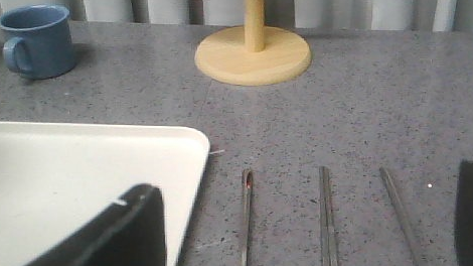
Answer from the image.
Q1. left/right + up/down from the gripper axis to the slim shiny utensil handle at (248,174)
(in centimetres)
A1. It's 5.5cm left and 16.5cm down.

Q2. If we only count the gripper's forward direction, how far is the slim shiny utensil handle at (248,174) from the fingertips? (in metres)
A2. It's 0.288m.

